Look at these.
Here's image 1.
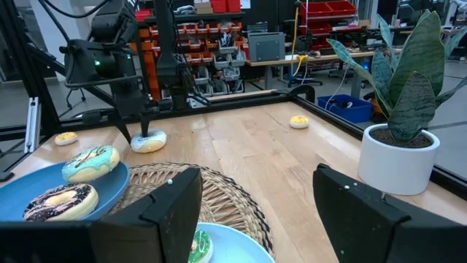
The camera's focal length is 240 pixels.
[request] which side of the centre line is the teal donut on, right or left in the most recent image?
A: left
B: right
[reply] A
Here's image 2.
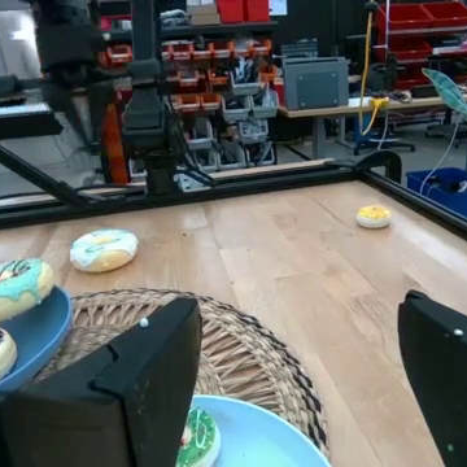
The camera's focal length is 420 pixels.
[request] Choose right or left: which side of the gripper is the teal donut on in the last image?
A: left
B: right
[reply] A
